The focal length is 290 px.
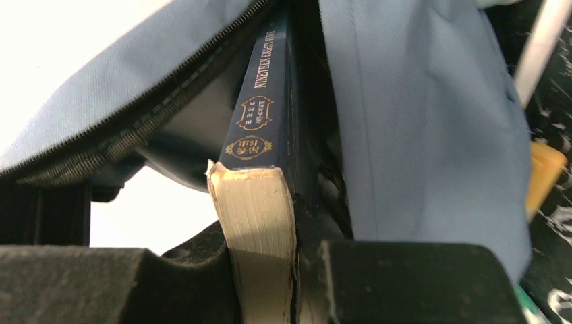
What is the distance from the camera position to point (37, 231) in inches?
5.80

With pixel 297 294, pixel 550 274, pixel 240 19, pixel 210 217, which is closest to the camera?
pixel 297 294

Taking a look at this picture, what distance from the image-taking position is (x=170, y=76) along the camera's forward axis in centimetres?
13.0

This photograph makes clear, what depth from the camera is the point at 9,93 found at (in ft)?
2.167

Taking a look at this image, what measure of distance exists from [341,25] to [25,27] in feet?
2.544

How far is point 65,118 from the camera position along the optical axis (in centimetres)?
12.6

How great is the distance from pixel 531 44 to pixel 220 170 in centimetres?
20.6

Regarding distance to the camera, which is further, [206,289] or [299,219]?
[299,219]

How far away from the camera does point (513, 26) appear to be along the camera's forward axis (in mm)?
186

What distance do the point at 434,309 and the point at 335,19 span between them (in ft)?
0.435

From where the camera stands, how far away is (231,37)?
0.487 feet

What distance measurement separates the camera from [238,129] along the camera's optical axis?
0.098 meters

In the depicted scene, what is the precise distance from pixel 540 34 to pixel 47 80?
2.904ft

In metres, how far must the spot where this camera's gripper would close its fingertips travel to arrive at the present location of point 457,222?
0.102

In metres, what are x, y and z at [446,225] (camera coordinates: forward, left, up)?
(0.159, -0.088, -0.033)

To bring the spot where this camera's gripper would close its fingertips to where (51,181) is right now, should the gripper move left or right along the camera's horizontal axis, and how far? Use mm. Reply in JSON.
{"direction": "left", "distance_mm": 106}

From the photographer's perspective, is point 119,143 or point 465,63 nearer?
point 119,143

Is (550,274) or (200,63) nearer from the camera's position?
(200,63)

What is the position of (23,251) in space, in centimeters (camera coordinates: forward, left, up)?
(3.3, 3.0, -1.0)

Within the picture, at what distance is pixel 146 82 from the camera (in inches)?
5.02

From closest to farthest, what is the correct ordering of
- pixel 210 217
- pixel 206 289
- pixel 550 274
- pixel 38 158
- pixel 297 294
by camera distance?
1. pixel 206 289
2. pixel 297 294
3. pixel 38 158
4. pixel 550 274
5. pixel 210 217

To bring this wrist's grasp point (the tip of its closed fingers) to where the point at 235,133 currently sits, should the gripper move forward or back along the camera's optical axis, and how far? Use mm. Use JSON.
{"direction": "back", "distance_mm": 53}

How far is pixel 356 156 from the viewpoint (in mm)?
145

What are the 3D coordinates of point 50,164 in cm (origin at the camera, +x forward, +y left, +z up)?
(12.8, 10.5, 0.0)

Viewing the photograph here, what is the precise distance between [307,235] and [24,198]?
0.487ft

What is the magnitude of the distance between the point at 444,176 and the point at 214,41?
13.7 centimetres

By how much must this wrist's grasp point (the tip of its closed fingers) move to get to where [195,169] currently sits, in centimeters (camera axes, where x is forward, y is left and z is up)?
(10.1, 7.0, 1.4)
